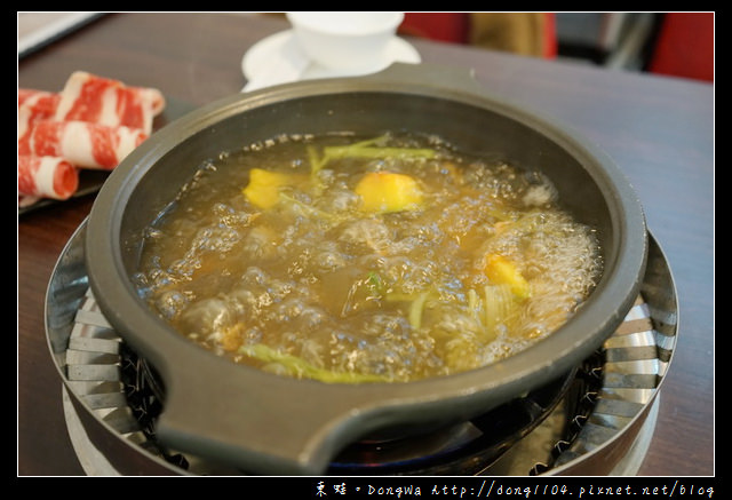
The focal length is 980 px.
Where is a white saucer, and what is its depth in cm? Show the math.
Position in the image: (299, 66)
Edge pixels: (241, 64), (420, 57)
Span in pixels = sqrt((420 - 241)^2 + (64 - 57)^2) = 179 px
True span ≈ 11.7 cm
Depth = focal length * true span / span in pixels = 980 * 11.7 / 179 = 64.1 cm
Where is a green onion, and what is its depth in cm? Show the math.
Position in the image: (307, 366)
Edge pixels: (239, 349), (387, 381)
Span in pixels = sqrt((387 - 239)^2 + (381 - 349)^2) = 151 px
True span ≈ 5.9 cm
Depth = focal length * true span / span in pixels = 980 * 5.9 / 151 = 38.3 cm
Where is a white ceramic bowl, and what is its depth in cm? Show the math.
Position in the image: (345, 38)
Edge pixels: (295, 34), (390, 39)
Span in pixels = sqrt((390 - 295)^2 + (39 - 34)^2) = 95 px
True span ≈ 6.0 cm
Depth = focal length * true span / span in pixels = 980 * 6.0 / 95 = 61.9 cm
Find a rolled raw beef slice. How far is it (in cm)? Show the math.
Position in the image: (84, 142)
Edge pixels: (18, 144), (146, 137)
Span in pixels = sqrt((146 - 18)^2 + (144 - 137)^2) = 128 px
True span ≈ 7.0 cm
Depth = focal length * true span / span in pixels = 980 * 7.0 / 128 = 53.6 cm
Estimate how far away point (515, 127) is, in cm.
45.7
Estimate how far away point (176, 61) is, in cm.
65.8
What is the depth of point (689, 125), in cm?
60.6
